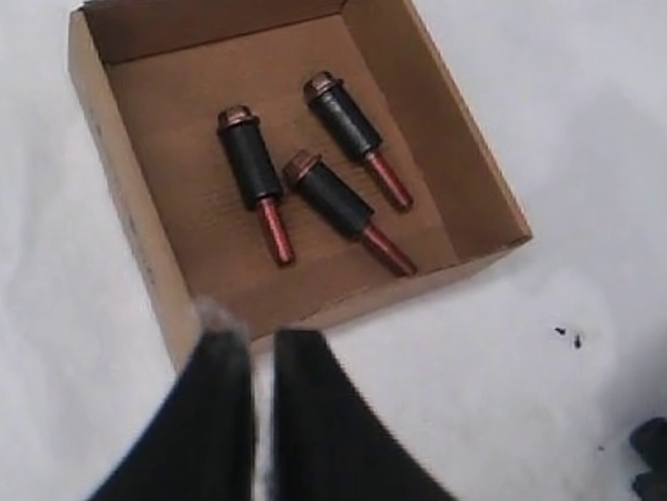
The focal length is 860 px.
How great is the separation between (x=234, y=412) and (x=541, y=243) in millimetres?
346

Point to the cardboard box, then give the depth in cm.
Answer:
(181, 92), 39.2 cm

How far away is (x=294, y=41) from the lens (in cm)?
41.9

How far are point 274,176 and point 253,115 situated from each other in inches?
1.18

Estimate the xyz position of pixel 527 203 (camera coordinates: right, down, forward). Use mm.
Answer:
(93, -23, 429)

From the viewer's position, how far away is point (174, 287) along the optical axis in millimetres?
310

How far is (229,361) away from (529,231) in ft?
0.922

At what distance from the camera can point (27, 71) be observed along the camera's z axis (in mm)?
373

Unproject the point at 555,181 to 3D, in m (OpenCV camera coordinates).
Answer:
(0.108, -0.034, 0.437)

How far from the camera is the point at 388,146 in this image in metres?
0.415

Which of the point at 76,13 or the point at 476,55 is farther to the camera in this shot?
the point at 476,55

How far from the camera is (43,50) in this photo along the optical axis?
379mm

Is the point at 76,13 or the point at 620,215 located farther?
the point at 620,215

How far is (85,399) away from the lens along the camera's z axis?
1.104 feet

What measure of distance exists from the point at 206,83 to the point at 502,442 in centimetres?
20.3

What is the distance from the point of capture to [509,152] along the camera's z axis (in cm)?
43.7

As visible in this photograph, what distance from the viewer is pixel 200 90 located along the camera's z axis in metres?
0.396
